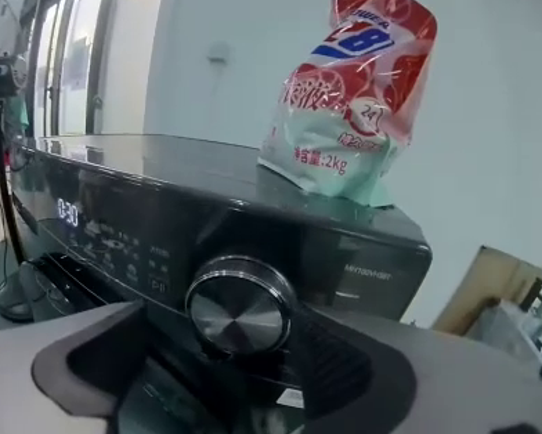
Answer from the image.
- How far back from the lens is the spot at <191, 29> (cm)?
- 72.1 cm
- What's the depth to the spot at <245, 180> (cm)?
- 16.4 cm
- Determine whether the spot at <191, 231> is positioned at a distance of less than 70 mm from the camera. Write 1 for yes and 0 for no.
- 0
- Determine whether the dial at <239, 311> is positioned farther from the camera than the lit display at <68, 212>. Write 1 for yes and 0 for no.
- 0
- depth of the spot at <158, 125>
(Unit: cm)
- 90.4 cm
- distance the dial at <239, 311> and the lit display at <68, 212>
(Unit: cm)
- 18.1 cm
